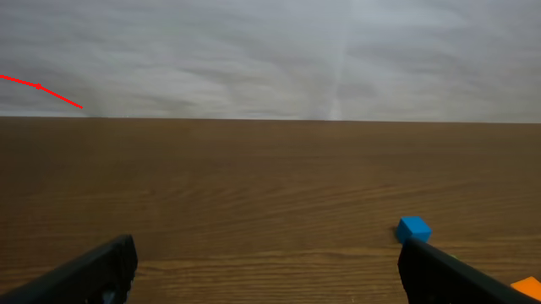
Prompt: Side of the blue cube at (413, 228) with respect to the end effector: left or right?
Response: right

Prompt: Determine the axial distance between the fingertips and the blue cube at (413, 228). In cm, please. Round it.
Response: 19

